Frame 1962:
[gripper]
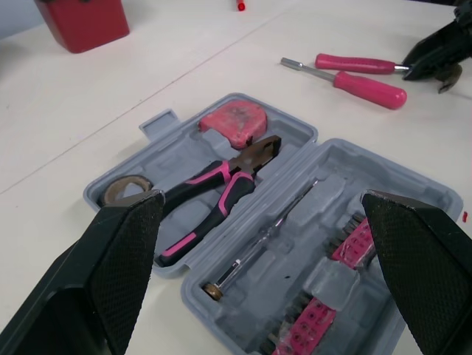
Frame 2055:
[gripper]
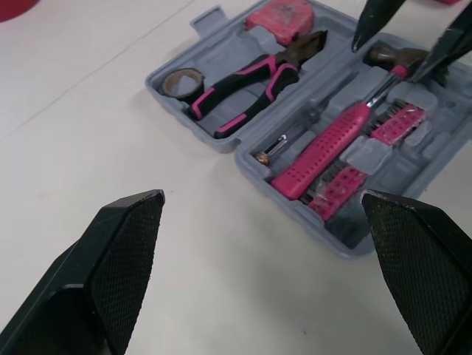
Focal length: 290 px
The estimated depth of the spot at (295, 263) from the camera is 198 millimetres.
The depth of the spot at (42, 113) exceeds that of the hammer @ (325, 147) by 83 millimetres.
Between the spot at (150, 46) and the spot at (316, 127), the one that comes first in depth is the spot at (316, 127).
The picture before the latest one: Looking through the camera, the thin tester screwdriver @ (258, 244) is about 214 millimetres away.
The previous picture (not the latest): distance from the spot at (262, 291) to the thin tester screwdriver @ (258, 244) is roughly 34 millimetres
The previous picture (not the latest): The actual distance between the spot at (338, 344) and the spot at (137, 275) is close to 149 millimetres.
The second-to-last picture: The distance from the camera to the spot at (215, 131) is 295 millimetres.
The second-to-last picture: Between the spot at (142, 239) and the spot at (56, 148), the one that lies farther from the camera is the spot at (56, 148).
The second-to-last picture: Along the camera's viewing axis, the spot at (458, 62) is 344 millimetres out.
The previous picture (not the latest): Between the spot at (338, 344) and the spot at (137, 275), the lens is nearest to the spot at (137, 275).
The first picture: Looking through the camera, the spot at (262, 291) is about 194 millimetres away.
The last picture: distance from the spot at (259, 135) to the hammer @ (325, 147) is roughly 51 millimetres
